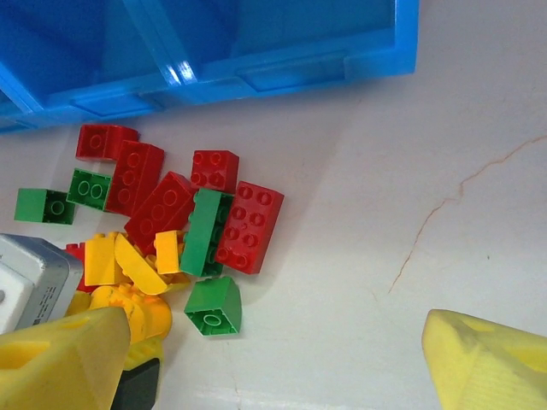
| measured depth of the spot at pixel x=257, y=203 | 24.3cm. |
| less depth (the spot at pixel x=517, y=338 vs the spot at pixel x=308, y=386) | The spot at pixel x=517, y=338. |
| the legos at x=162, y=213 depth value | 26.9cm. |
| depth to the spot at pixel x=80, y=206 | 33.1cm. |
